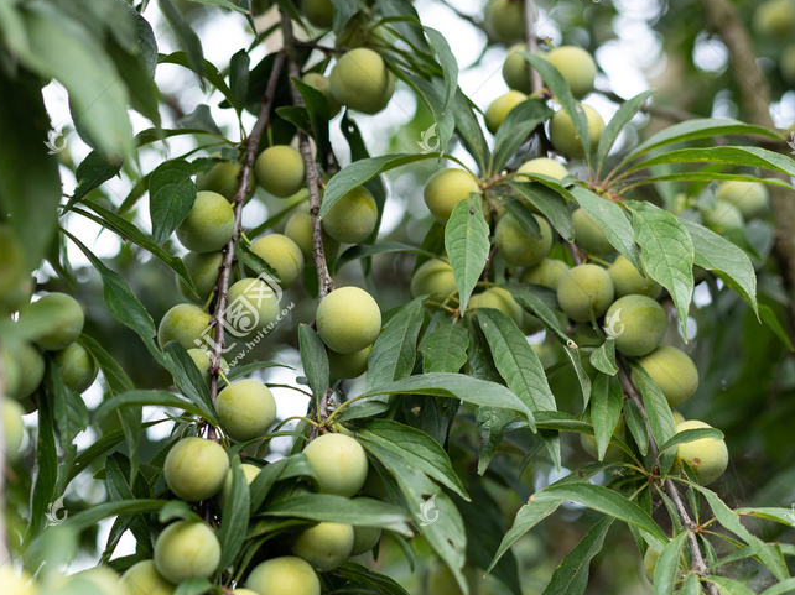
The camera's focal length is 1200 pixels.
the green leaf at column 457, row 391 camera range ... 26 inches
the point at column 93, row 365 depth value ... 27 inches
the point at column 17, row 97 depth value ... 19 inches
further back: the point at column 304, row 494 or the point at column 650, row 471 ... The point at column 650, row 471
